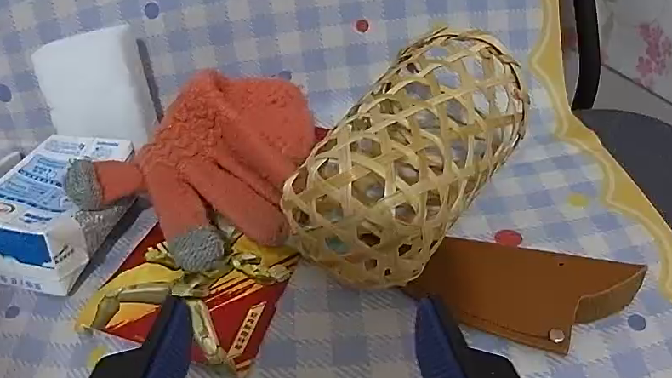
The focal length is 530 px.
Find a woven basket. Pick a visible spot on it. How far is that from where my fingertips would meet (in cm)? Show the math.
Where the fingertips would meet: at (305, 323), depth ≈ 12.9 cm
Woven basket: at (391, 176), depth ≈ 19.6 cm
Forward = object depth - fingertip depth = 19.6 - 12.9 = 6.7 cm
Right of the fingertips ≈ 3.3 cm
Down from the fingertips ≈ -3.7 cm
Total distance = √(forward² + right² + down²) = √(6.7² + 3.3² + (-3.7)²) = 8.3 cm
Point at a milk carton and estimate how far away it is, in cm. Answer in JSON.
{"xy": [23, 234], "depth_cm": 22.8}
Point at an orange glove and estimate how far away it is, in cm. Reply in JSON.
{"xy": [226, 146], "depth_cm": 29.0}
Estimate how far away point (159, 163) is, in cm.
27.6
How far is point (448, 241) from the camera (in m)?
0.250
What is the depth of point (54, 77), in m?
0.316
